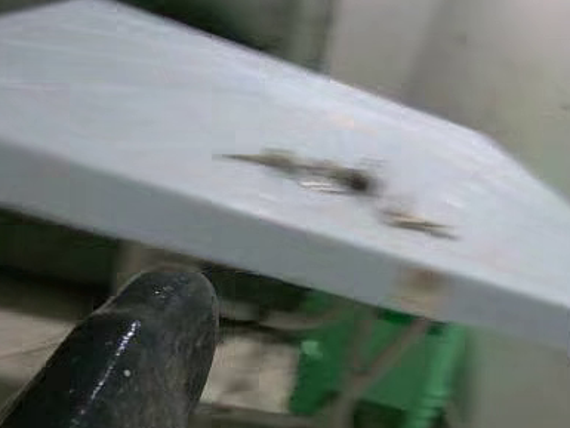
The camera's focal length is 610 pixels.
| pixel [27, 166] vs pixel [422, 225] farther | pixel [422, 225] |
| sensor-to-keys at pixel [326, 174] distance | 0.537 m |
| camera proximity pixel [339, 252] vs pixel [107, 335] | pixel [107, 335] |
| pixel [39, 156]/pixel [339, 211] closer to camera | pixel [39, 156] |
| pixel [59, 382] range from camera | 0.067 m |
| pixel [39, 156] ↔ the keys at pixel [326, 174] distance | 0.241 m |
